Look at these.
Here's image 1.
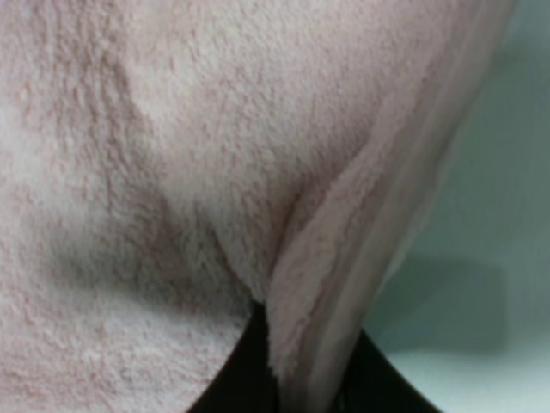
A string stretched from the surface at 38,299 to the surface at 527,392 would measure 0.11 metres.
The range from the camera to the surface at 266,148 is 0.10 metres.
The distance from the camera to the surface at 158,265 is 0.11 metres.
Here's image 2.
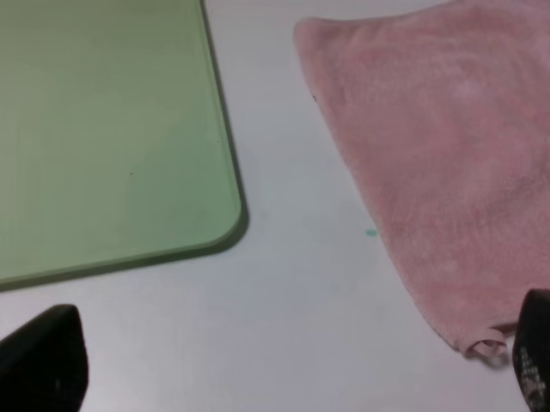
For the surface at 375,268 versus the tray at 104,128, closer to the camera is the surface at 375,268.
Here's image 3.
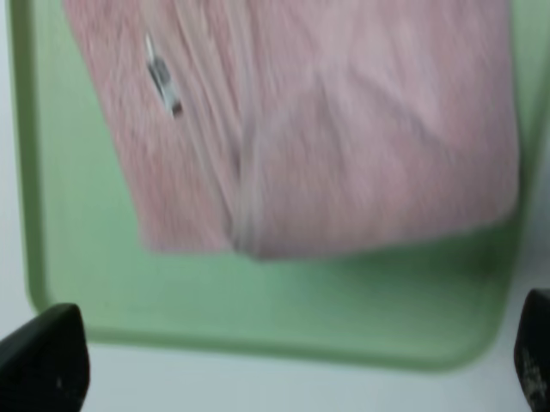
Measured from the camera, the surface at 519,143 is 0.27 metres away.
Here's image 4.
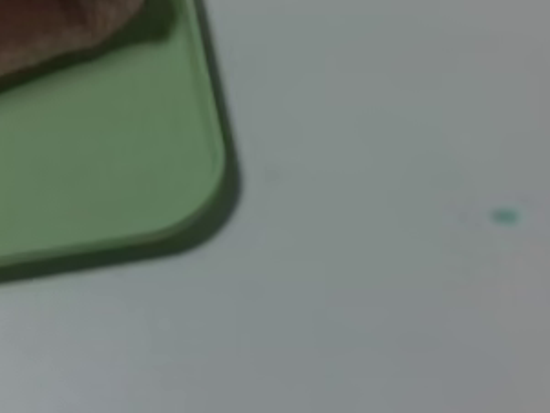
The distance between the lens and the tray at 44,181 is 0.41 metres.
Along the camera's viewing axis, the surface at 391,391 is 0.37 metres out.
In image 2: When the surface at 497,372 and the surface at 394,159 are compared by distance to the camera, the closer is the surface at 497,372.
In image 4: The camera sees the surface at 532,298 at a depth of 0.39 metres.
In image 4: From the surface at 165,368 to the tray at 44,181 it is 0.09 metres.
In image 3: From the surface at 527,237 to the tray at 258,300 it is 0.15 metres.
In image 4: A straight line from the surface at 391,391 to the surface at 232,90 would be 0.13 metres long.
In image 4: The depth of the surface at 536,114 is 0.43 metres.
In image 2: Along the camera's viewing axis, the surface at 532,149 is 0.42 metres out.
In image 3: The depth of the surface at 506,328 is 0.30 metres.
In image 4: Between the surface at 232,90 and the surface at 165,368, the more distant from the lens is the surface at 232,90.
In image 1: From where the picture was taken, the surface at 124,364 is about 0.12 metres away.
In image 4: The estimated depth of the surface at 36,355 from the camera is 0.37 metres.
